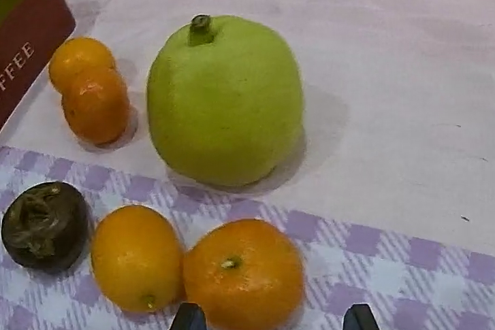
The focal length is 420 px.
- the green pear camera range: 137 mm
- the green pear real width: 59 mm
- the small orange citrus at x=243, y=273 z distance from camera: 126 mm
